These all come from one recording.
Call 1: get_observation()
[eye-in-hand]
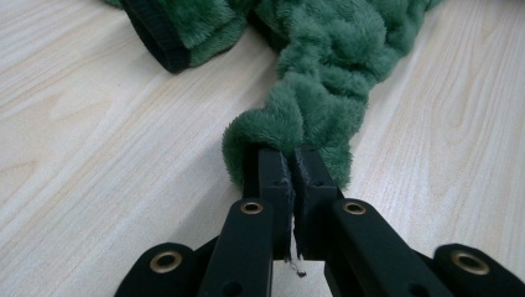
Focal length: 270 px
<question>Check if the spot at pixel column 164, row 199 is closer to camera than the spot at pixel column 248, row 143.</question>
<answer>no</answer>
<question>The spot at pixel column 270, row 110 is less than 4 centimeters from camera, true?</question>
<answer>no</answer>
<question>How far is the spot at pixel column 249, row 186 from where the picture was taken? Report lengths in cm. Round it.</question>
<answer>9 centimeters</answer>
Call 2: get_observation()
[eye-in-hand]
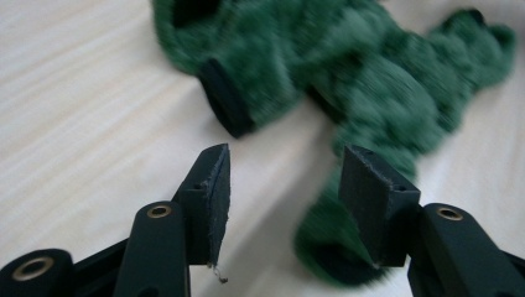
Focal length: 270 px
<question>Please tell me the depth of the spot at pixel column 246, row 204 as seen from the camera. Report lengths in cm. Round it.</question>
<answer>15 centimeters</answer>
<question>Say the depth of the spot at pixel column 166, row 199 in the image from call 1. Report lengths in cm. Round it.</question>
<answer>12 centimeters</answer>
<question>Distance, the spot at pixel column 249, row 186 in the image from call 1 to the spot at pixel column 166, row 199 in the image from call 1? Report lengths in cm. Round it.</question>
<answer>5 centimeters</answer>
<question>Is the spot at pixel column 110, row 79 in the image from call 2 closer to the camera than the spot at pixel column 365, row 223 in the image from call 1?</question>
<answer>no</answer>
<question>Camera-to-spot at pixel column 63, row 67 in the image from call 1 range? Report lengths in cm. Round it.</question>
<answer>14 centimeters</answer>
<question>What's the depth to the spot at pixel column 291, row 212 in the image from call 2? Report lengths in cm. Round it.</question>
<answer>15 centimeters</answer>
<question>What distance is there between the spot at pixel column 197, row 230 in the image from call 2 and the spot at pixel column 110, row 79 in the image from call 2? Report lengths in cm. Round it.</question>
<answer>16 centimeters</answer>
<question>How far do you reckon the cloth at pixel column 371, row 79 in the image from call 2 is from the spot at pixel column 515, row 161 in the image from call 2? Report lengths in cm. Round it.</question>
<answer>12 centimeters</answer>
